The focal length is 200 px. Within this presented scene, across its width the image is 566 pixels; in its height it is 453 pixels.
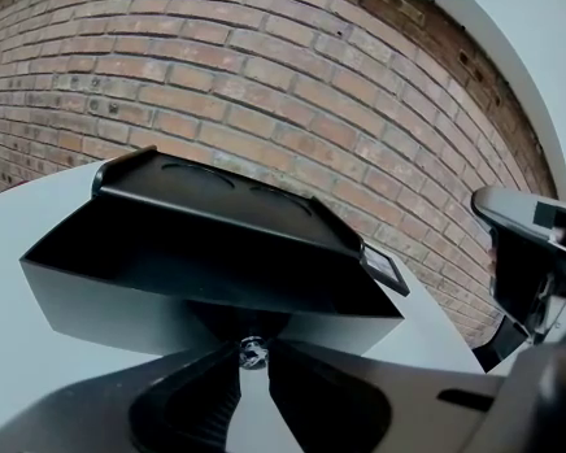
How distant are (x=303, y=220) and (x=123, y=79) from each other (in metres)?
0.558

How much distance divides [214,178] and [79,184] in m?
0.214

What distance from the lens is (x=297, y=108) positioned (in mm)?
413

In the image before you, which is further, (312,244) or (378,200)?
(378,200)

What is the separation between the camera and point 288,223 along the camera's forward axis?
0.180m

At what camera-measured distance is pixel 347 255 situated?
184 millimetres

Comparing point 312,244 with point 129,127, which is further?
point 129,127

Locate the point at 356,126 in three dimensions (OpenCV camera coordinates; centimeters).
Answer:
(17.8, -23.6, 43.8)

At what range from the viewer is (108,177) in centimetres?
10.5

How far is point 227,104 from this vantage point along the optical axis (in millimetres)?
394

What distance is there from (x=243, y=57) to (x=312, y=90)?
0.168 m

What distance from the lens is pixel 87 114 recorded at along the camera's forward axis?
0.339 meters

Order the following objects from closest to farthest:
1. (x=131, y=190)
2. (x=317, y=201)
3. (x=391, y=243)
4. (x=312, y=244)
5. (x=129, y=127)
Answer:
(x=131, y=190) → (x=312, y=244) → (x=317, y=201) → (x=129, y=127) → (x=391, y=243)

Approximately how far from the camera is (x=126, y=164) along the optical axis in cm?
13.5

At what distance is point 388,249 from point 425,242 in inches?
5.39

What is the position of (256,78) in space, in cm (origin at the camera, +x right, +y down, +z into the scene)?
(-4.8, -33.0, 37.8)

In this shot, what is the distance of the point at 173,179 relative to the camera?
0.158 m
